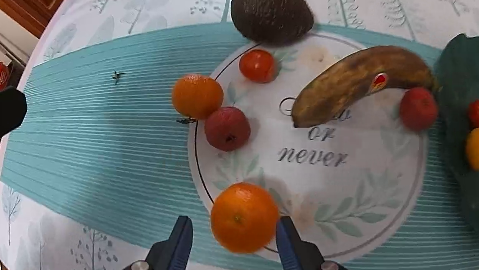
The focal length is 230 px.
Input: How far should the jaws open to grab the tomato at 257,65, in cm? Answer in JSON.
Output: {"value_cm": 3.2}
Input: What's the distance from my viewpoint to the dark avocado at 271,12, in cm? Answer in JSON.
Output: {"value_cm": 15.2}
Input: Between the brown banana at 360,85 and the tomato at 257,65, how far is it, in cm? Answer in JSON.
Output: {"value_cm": 8.0}
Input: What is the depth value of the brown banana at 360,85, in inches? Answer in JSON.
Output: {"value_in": 5.7}
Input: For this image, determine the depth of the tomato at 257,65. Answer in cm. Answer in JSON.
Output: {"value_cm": 17.2}
